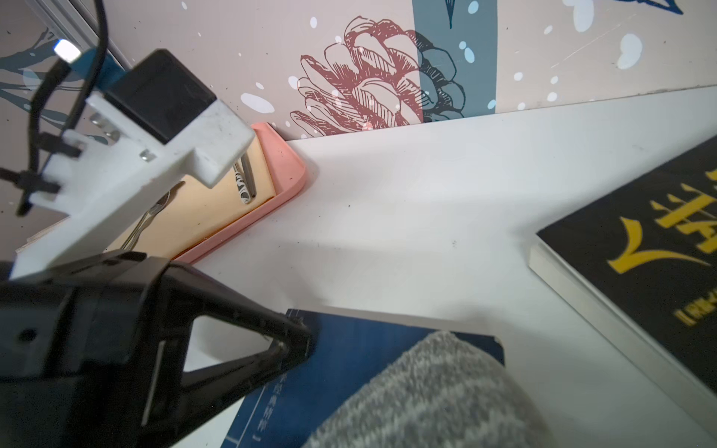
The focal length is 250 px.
point [252, 252] or point [568, 313] nearer to camera
point [568, 313]
Find the real distance, not the image one, between point [566, 383] and point [130, 137]. Give it in cm. No need to be exact.
18 cm
Depth-wise, which is further back, point [636, 433] or point [334, 244]?
point [334, 244]
What's the depth of point [566, 383] in this frame, in cm? No need to be exact.
10 cm
what's the real distance point [568, 313] to point [252, 252]
Give it in cm. No need to be exact.
21 cm
